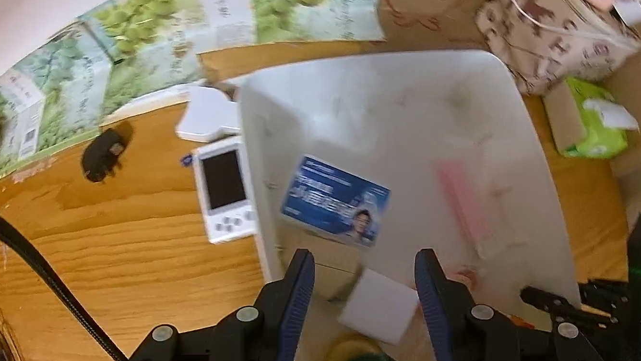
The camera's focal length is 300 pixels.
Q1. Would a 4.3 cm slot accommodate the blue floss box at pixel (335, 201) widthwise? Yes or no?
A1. No.

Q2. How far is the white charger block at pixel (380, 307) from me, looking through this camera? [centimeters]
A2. That's 23.1 cm.

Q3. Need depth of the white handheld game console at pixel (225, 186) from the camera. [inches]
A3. About 9.6 in from the camera.

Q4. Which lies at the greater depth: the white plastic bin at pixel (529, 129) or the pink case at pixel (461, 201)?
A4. The pink case is more distant.

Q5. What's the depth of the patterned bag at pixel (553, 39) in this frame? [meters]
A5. It's roughly 0.261 m from the lens.

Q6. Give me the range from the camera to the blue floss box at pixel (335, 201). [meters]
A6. The camera is 0.245 m from the blue floss box at pixel (335, 201).

